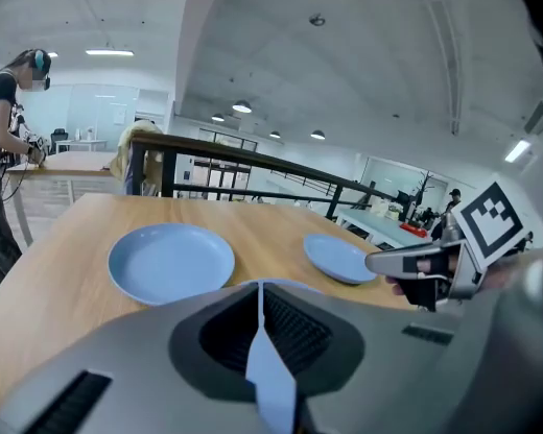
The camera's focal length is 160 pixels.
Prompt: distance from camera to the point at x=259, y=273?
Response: Approximately 0.35 m.

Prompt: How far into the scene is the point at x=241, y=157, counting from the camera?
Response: Approximately 0.77 m.

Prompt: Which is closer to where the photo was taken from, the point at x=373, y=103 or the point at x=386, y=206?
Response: The point at x=386, y=206.

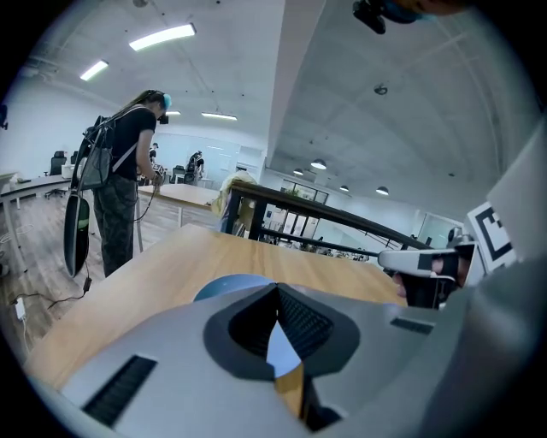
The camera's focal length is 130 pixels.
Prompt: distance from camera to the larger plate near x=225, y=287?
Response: Approximately 0.29 m.

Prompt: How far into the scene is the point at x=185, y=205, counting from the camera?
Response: Approximately 0.93 m.

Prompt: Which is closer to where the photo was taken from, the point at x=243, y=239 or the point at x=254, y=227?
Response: The point at x=243, y=239.

